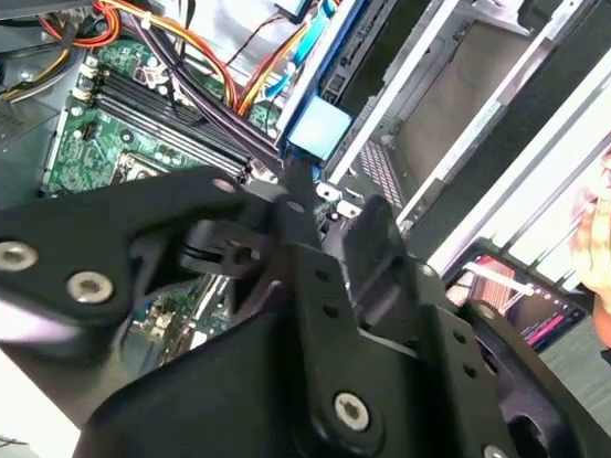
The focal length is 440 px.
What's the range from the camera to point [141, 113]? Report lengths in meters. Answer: 0.351 meters or so.
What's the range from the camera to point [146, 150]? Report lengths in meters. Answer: 0.373 meters or so.
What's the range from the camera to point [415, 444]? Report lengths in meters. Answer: 0.073 meters or so.
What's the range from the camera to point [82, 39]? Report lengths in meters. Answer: 0.304 meters or so.
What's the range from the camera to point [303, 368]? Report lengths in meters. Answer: 0.069 meters or so.
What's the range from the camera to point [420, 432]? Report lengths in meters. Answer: 0.076 meters or so.
